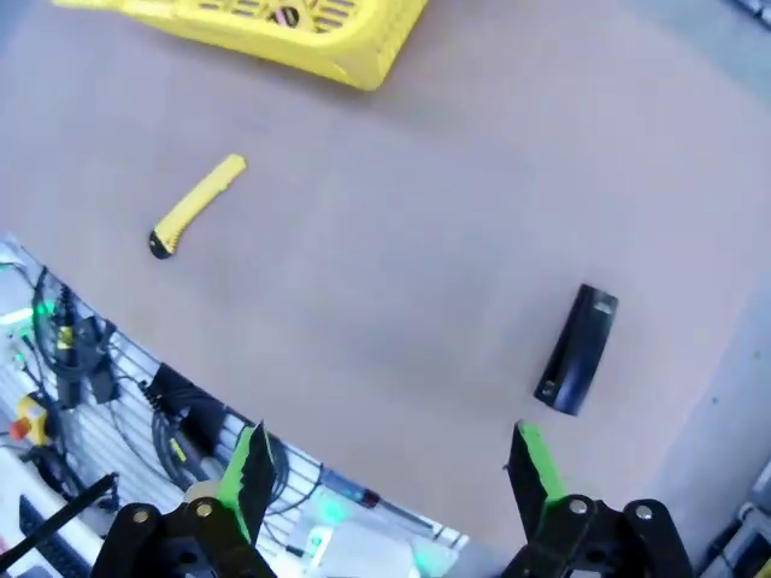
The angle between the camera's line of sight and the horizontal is 80 deg.
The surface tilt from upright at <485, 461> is 90 deg.
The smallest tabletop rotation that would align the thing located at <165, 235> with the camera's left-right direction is 38 deg.
